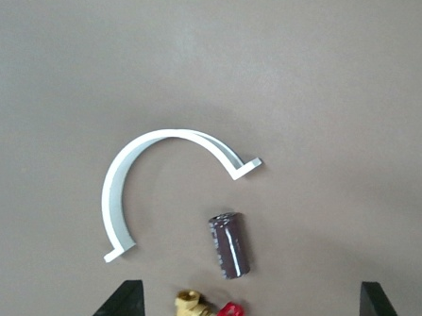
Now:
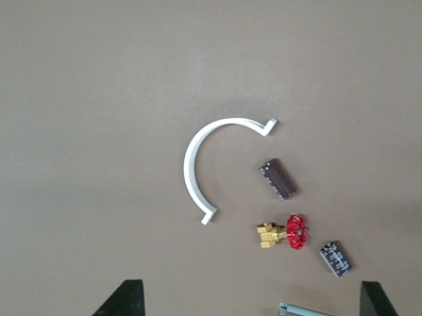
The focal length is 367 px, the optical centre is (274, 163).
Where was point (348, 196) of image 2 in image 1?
[318, 306]
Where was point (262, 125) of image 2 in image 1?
[239, 162]
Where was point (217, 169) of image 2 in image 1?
[155, 192]
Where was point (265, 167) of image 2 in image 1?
[220, 223]
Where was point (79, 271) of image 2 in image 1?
out of view
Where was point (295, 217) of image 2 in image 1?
[234, 308]
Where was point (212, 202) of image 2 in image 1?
[133, 232]
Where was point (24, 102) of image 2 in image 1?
out of view
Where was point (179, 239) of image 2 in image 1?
[72, 261]
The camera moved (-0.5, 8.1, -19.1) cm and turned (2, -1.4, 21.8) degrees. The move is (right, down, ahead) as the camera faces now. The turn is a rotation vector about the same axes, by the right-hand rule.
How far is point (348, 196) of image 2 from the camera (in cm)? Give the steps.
In image 1: (318, 306)
Lens distortion: small
Without the rotation = (318, 306) rotated by (-2, 1.4, -21.8) degrees = (381, 292)
Parallax in y = 292 - 196 = 96 px
Pixels from centre = 292 - 163 = 129 px
Depth = (focal length * move down - pixels from centre * move ahead) / parallax = (367 * 8.1 - 129 * (-19.1)) / 96 = (2972.7 - (-2463.9)) / 96 = 5436.6 / 96 = 56.6 cm
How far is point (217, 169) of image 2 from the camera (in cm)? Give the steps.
In image 1: (155, 192)
Lens distortion: small
Without the rotation = (155, 192) rotated by (-2, 1.4, -21.8) degrees = (186, 245)
Parallax in y = 245 - 169 = 76 px
Pixels from centre = 245 - 163 = 82 px
Depth = (focal length * move down - pixels from centre * move ahead) / parallax = (367 * 8.1 - 82 * (-19.1)) / 76 = (2972.7 - (-1566.2)) / 76 = 4538.9 / 76 = 59.7 cm
